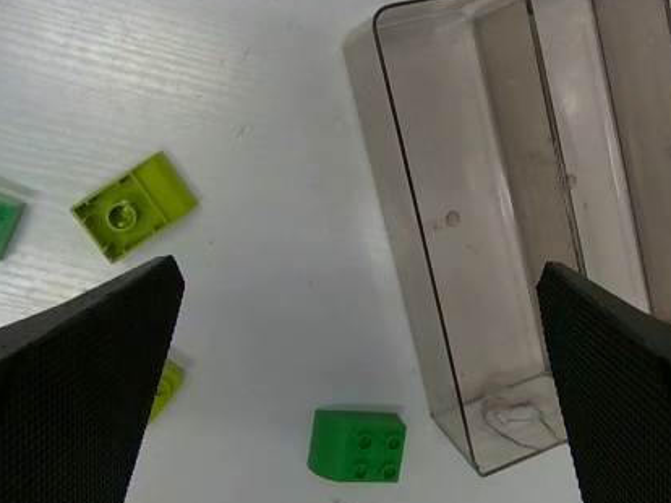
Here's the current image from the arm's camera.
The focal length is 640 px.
The estimated width of the green brick near (357, 445) is 35 millimetres.
From the viewpoint of this photo, the green brick near (357, 445) is 328 millimetres away.
Taking its longest dimension, the green brick near (357, 445) measures about 50 millimetres.
